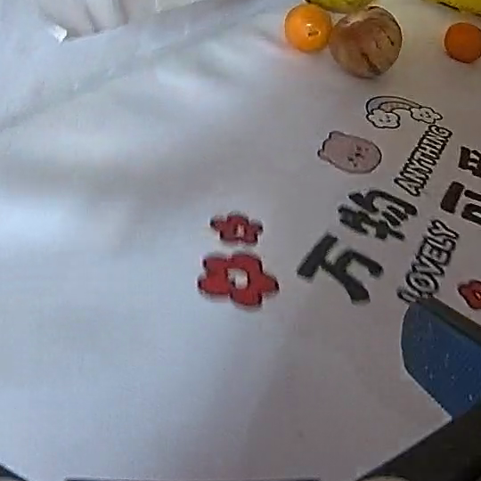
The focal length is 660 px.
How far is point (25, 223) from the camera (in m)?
0.257
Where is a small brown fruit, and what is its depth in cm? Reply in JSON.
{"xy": [365, 42], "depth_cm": 40.5}
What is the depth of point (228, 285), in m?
0.248
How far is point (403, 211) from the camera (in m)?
0.307
